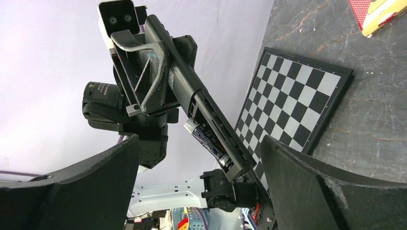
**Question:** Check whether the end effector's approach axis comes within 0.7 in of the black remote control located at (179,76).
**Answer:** no

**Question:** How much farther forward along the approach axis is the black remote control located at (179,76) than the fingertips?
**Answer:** 3.9 cm

